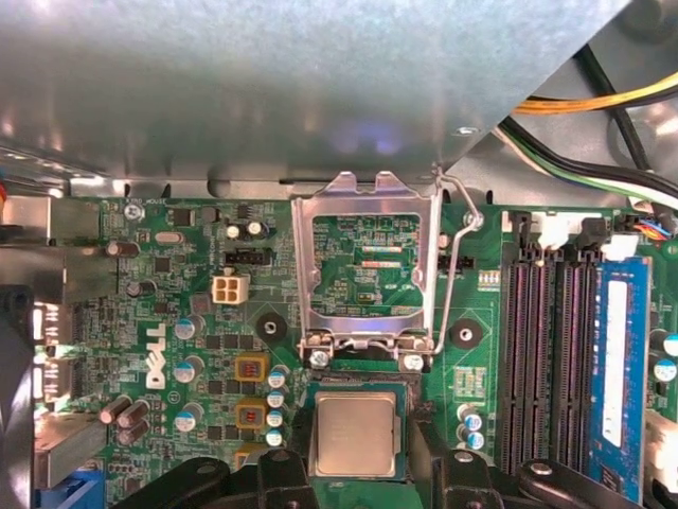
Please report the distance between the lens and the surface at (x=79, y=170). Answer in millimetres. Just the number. 163
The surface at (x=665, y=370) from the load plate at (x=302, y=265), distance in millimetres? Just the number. 135
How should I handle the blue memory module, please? Hold it gently by its edges.
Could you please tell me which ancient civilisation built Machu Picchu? The Inca
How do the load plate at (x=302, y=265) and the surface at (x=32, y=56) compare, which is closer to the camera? surface at (x=32, y=56)
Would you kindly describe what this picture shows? It shows the inside of a computer with a green Dell circuit board, a square processor beneath an open metal frame, a blue memory module beside dark slots, and black gripper parts along the bottom edge.
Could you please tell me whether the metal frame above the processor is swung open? Yes, the metal frame is swung open, away from the processor.
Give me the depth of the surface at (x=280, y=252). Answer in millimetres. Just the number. 163
